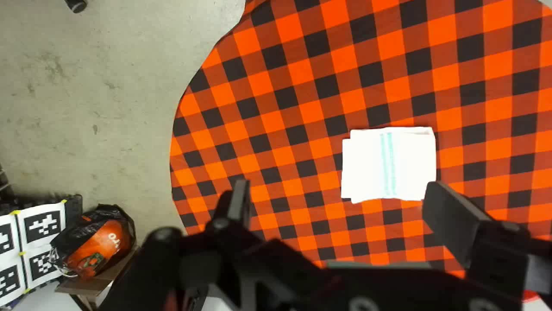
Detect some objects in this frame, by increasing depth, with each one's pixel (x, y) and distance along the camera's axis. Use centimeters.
- folded white cloth: [399, 163]; 62.2 cm
- orange plaid tablecloth: [273, 105]; 63.6 cm
- orange black bag: [102, 236]; 177.3 cm

